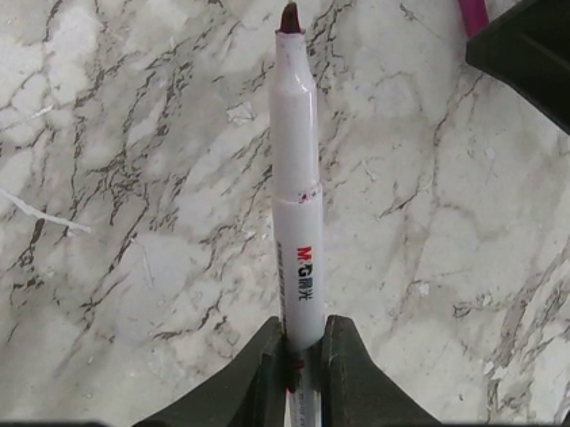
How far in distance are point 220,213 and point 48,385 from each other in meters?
0.086

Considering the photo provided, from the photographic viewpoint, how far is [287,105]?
0.093 m

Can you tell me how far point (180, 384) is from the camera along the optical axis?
0.673 feet

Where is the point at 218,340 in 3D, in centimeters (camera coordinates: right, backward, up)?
(-2.6, -21.2, -5.1)

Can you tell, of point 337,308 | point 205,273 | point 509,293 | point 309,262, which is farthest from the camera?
point 509,293

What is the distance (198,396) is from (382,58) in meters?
0.197

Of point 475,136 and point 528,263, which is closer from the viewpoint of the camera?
point 475,136

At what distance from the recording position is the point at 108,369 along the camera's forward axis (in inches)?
7.62

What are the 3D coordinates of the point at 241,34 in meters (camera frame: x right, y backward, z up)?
(-0.016, -0.217, 0.069)

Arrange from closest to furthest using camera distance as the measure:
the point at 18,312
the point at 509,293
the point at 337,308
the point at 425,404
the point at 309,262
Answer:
the point at 309,262 → the point at 18,312 → the point at 337,308 → the point at 425,404 → the point at 509,293

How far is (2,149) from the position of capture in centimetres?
18.0

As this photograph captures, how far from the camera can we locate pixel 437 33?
0.261 m

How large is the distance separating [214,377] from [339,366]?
0.024 metres

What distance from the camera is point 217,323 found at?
21.2 cm

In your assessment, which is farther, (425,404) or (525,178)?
(525,178)

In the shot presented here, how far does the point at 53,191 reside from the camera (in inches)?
7.36

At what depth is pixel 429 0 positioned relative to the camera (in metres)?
0.258

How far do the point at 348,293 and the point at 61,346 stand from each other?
0.119 meters

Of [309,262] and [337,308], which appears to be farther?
[337,308]

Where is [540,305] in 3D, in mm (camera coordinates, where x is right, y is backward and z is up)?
(151, -298, -54)

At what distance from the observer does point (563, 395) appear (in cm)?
31.0

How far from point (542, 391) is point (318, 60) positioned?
9.18 inches

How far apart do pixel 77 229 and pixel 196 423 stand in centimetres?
13.1
